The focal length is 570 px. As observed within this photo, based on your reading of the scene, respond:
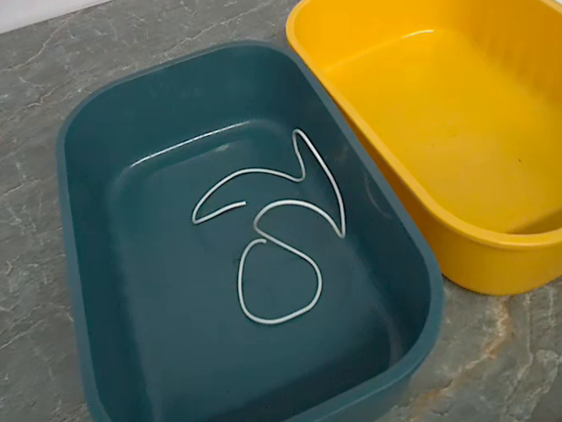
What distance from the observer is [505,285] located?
306 mm

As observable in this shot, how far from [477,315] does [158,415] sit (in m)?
0.175

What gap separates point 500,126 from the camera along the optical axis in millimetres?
397

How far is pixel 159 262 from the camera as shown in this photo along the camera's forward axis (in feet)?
1.177

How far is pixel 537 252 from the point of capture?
28.2cm

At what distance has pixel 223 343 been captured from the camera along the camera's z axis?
32.3 cm

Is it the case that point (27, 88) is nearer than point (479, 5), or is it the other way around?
point (479, 5)

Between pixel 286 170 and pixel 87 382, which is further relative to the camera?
pixel 286 170

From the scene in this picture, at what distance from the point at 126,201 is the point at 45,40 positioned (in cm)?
24.4

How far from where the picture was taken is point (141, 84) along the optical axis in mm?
378

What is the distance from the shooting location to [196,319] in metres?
0.333

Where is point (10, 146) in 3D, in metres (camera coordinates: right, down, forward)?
(-0.219, -0.050, 0.448)

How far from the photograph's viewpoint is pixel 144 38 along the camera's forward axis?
51.9 cm

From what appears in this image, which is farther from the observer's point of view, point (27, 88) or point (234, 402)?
point (27, 88)

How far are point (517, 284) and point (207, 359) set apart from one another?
167 millimetres

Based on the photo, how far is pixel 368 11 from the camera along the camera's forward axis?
0.437 metres

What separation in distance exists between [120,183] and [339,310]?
17.6 centimetres

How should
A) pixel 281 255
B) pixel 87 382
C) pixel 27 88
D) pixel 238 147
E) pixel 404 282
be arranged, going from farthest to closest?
pixel 27 88 → pixel 238 147 → pixel 281 255 → pixel 404 282 → pixel 87 382

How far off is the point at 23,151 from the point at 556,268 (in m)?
0.380

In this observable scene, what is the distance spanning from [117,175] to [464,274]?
23.6 centimetres

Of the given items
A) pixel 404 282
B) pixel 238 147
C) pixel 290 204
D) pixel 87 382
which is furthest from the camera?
pixel 238 147

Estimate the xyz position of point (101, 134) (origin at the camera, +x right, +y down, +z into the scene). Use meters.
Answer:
(-0.122, -0.049, 0.377)

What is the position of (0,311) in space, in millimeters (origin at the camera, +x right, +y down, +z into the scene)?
(-175, 57, 355)
